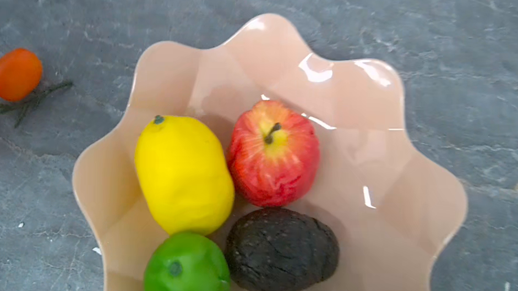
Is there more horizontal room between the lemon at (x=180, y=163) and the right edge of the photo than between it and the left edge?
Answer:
Yes.
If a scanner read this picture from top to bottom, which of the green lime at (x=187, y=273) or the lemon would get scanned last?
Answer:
The green lime.
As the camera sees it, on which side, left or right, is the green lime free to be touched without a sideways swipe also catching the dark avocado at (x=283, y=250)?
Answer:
Left.
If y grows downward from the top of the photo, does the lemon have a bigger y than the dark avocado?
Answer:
No.
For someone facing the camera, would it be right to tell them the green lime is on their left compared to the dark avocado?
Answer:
No.
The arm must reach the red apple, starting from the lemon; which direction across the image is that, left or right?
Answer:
Right.
